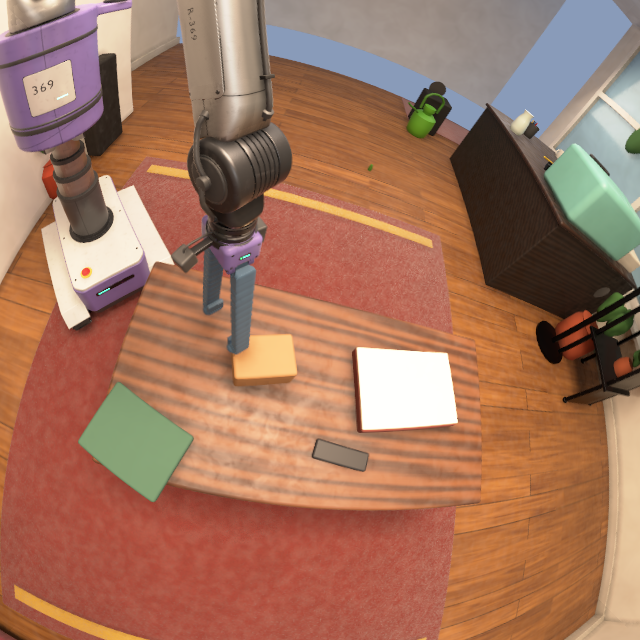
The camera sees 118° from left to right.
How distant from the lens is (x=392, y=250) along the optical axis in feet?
5.475

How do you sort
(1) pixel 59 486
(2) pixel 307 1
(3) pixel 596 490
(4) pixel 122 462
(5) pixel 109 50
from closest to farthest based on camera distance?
1. (4) pixel 122 462
2. (1) pixel 59 486
3. (5) pixel 109 50
4. (3) pixel 596 490
5. (2) pixel 307 1

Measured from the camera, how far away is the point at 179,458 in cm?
56.8

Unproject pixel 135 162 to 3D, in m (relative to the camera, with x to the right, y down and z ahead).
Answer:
(-1.087, -0.928, 1.451)

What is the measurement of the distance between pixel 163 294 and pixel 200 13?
68.8 centimetres

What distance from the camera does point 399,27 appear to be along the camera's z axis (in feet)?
10.857

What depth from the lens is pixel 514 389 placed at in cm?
154.9

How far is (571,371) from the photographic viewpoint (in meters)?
1.819

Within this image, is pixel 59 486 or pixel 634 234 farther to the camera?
pixel 634 234

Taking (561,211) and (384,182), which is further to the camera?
(384,182)

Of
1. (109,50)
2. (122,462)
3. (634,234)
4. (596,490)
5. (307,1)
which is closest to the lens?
(122,462)

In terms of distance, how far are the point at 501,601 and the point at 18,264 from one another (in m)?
3.004

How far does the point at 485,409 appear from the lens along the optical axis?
1427mm

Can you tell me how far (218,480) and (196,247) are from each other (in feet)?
1.653

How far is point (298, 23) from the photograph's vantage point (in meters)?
3.424

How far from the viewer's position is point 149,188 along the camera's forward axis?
4.531 ft

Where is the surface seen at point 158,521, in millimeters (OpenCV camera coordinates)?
(-557, 695, 818)

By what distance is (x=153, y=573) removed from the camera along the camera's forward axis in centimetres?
71.9

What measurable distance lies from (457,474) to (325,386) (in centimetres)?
47.0

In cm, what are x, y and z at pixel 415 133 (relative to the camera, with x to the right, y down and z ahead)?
(89.6, -175.1, 247.3)

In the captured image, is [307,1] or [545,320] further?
[307,1]

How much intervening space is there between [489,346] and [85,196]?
2.030 metres

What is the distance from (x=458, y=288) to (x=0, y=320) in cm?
243.5
